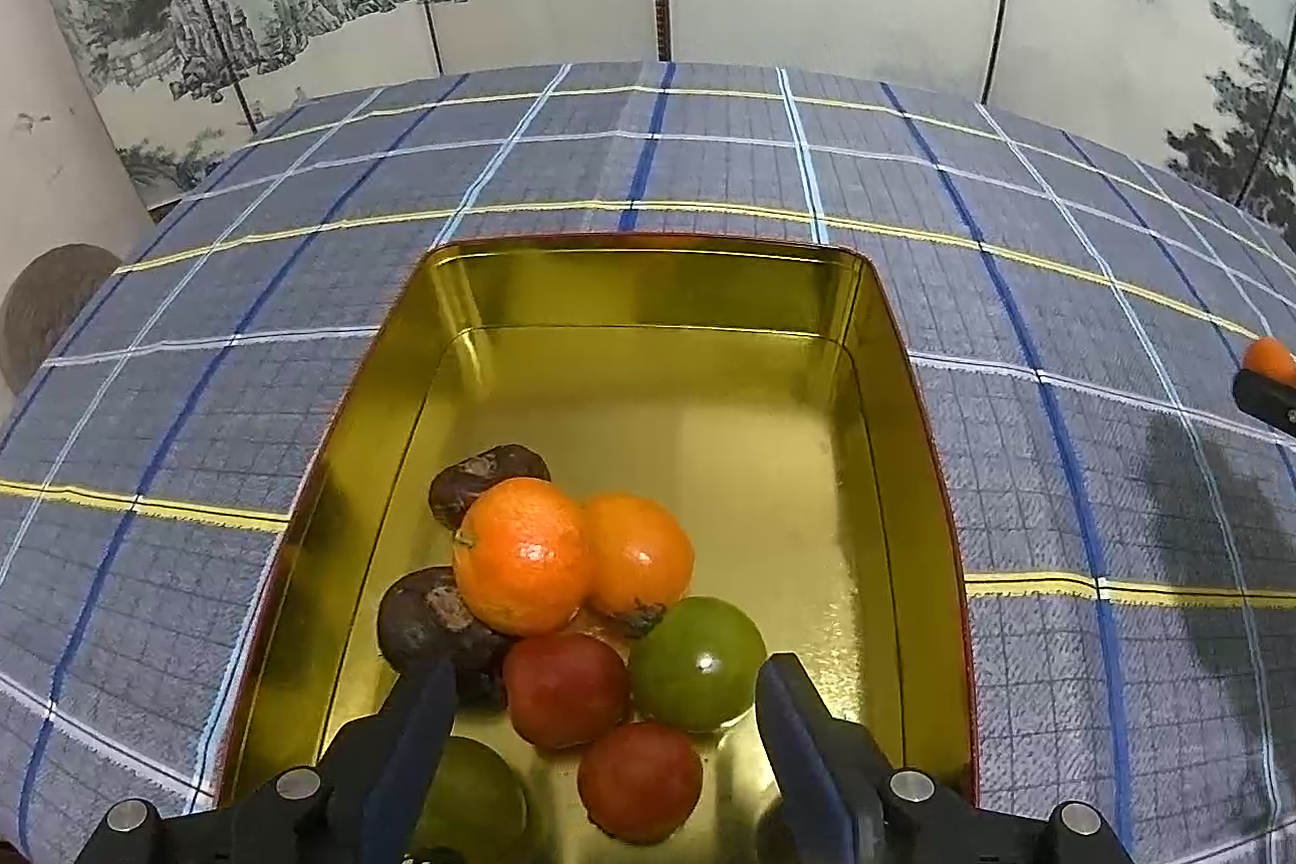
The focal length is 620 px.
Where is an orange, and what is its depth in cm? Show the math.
Location: (524, 567)
Opposite edges: (505, 480), (536, 635)
Span in the image = sqrt((536 - 505)^2 + (635 - 480)^2) = 158 px
Real span ≈ 4.0 cm
Distance from the camera = focal length * real span / span in the image = 620 * 4.0 / 158 = 15.7 cm
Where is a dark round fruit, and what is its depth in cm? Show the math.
Location: (457, 486)
Opposite edges: (431, 509), (536, 452)
Span in the image = sqrt((536 - 431)^2 + (509 - 452)^2) = 119 px
Real span ≈ 3.7 cm
Distance from the camera = focal length * real span / span in the image = 620 * 3.7 / 119 = 19.3 cm
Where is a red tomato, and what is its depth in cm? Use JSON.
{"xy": [640, 776], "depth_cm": 13.6}
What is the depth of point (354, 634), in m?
0.189
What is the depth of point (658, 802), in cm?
13.4
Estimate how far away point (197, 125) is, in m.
1.031
